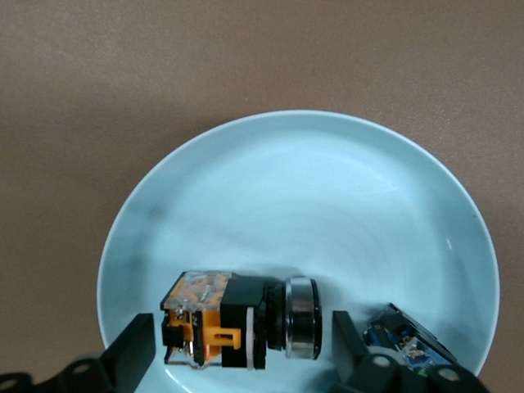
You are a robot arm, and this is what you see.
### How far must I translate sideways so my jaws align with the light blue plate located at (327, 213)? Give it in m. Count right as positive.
0.041

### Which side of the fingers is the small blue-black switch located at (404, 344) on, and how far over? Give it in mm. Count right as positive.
74

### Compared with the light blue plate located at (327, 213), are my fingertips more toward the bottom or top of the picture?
bottom

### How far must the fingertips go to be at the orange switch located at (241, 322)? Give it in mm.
37

